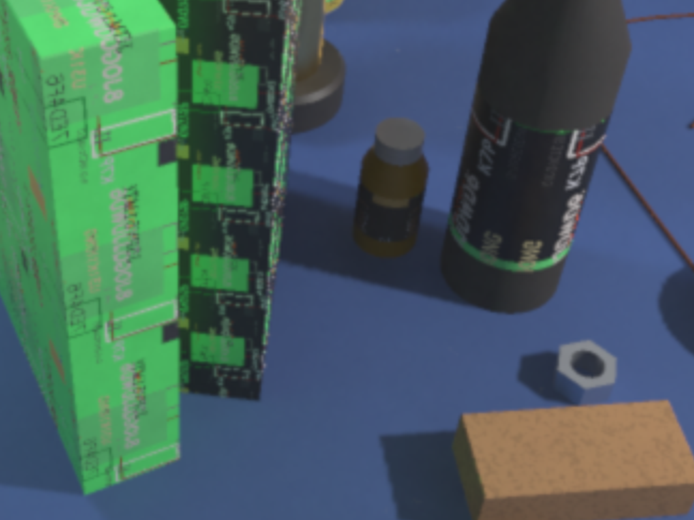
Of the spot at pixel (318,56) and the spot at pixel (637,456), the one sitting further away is the spot at pixel (318,56).
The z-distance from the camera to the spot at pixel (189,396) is 70.3cm.
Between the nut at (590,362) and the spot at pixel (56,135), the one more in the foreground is the spot at pixel (56,135).
